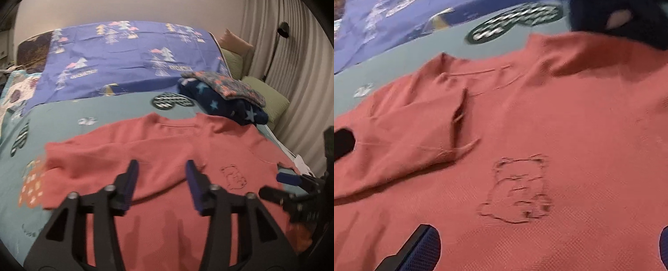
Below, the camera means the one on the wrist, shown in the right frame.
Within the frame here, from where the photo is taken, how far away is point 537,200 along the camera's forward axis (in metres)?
0.17

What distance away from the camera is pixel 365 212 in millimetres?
215

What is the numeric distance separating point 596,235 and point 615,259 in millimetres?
18

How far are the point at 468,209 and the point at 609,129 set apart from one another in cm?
11.5

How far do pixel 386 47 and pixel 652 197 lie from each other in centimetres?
71.6

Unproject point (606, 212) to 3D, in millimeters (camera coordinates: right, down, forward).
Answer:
(61, 45, 147)

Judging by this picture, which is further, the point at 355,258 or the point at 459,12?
the point at 459,12

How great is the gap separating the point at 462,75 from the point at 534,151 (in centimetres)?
15.1

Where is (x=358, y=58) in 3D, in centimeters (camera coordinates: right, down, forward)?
(-42.4, -22.5, 70.0)

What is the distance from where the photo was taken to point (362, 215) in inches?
8.45

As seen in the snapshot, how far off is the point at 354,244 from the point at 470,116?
0.16 m

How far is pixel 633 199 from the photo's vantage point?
14.5 centimetres

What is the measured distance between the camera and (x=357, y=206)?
8.84 inches

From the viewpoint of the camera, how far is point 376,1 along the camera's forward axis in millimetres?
860

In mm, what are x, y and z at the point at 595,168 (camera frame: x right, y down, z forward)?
(61, 22, 169)

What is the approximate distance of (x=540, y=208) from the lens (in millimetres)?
165

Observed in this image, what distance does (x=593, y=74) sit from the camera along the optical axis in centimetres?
23.3

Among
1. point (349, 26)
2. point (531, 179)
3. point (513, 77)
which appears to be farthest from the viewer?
point (349, 26)

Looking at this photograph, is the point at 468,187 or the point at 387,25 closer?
the point at 468,187

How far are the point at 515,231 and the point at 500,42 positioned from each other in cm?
25.1

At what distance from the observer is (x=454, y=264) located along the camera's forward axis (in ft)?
0.52

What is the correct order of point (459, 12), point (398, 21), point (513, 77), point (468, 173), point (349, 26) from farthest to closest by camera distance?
point (349, 26)
point (398, 21)
point (459, 12)
point (513, 77)
point (468, 173)
